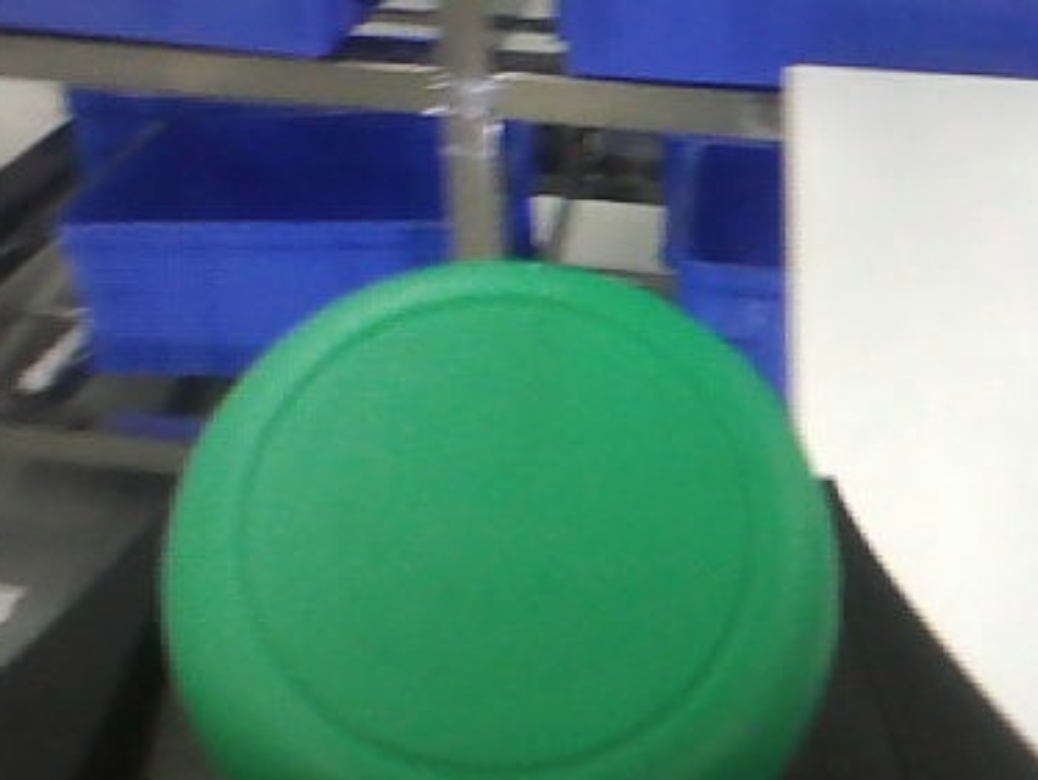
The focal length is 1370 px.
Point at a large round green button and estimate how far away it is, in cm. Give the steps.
Pixel: (498, 587)
Opposite edges: (200, 727), (797, 450)
Apparent size = √((797 - 200)² + (727 - 450)²) = 658 px
Real size ≈ 3.8 cm
Distance from the camera = focal length × real size / apparent size = 1370 × 3.8 / 658 = 7.9 cm
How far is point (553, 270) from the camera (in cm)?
9.3
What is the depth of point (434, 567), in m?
0.076
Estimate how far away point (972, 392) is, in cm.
58.9
